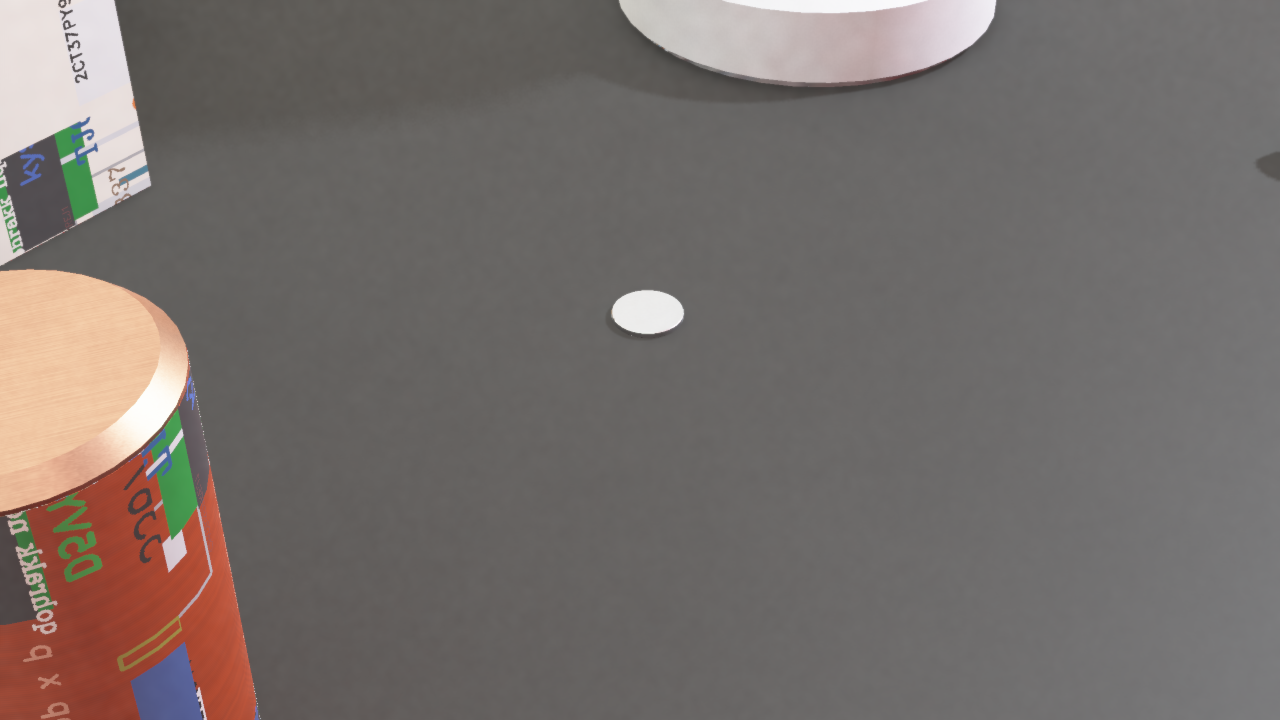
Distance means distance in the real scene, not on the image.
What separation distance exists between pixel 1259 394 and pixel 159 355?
0.315 metres

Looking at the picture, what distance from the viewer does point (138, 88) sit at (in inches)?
24.31

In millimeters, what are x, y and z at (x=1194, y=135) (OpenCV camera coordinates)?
(189, -76, 595)

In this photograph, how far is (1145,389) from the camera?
1.599ft

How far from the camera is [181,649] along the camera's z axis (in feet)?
1.038

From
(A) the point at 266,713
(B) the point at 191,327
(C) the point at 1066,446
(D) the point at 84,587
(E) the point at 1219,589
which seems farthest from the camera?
(B) the point at 191,327

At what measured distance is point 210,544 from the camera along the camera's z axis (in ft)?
1.048

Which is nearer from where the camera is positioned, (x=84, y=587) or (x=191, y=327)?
(x=84, y=587)

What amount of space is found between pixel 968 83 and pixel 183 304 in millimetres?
285

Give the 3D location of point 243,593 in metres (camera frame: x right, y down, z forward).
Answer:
(-0.096, 0.057, 0.425)

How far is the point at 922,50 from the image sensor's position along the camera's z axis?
61.8 centimetres

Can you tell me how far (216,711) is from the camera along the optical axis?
33.4 centimetres

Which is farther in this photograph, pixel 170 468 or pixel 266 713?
pixel 266 713

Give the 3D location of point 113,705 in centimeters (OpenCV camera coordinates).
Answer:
(-9.3, 6.1, 31.0)

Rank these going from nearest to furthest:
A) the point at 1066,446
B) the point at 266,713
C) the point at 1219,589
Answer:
the point at 266,713
the point at 1219,589
the point at 1066,446

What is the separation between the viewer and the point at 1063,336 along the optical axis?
1.661ft

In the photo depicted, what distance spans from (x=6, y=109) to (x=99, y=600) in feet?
0.855

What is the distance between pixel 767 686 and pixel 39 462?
0.185 metres

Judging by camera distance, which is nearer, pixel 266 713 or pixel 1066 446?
pixel 266 713

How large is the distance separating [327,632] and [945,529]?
0.156m

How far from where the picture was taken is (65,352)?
0.988 ft

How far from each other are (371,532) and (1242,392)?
24.2 cm

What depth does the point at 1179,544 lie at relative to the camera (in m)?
0.439
